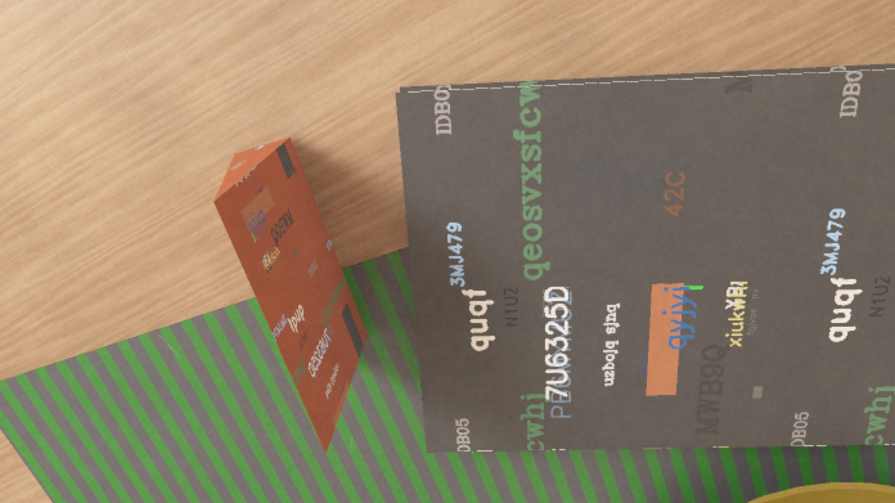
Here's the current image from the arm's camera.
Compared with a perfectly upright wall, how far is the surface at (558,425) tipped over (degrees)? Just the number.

90

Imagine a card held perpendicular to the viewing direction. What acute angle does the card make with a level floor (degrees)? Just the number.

21

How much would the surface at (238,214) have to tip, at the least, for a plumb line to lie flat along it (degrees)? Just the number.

0

